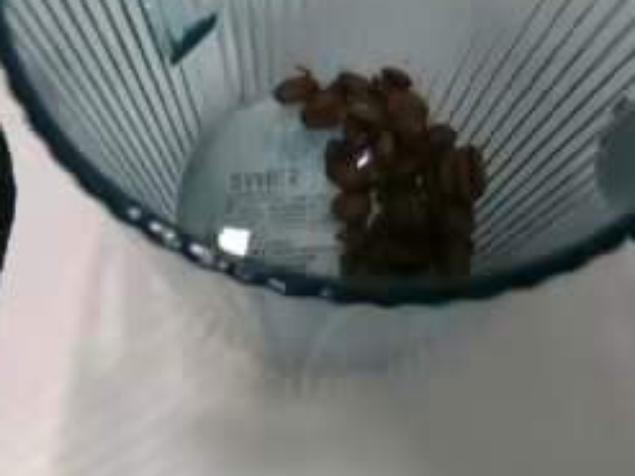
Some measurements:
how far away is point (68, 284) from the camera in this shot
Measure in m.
0.185 m.
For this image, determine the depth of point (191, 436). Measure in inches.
7.0 in.
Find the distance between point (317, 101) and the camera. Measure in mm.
182 mm.
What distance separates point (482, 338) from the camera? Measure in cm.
18.8 cm.
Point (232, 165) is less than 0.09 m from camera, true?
No.
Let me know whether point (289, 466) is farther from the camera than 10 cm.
Yes.
